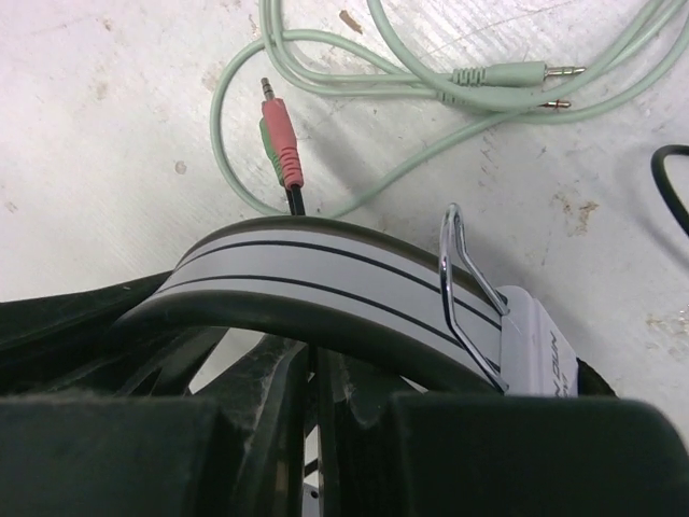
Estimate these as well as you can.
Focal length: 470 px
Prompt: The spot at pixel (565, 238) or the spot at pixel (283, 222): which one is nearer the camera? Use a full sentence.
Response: In the depth comparison of the spot at pixel (565, 238) and the spot at pixel (283, 222), the closer one is the spot at pixel (283, 222).

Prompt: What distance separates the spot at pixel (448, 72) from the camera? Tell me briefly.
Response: The spot at pixel (448, 72) sits 0.194 metres from the camera.

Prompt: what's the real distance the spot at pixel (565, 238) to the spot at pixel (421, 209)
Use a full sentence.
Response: The segment joining the spot at pixel (565, 238) and the spot at pixel (421, 209) has a length of 0.062 metres.

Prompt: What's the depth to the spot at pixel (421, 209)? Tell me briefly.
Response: The spot at pixel (421, 209) sits 0.214 metres from the camera.

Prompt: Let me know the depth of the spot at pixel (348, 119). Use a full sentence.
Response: The spot at pixel (348, 119) is at a depth of 0.210 metres.

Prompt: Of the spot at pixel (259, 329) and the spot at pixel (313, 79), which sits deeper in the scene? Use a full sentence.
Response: Checking the spot at pixel (259, 329) against the spot at pixel (313, 79), the farther from the camera turns out to be the spot at pixel (313, 79).

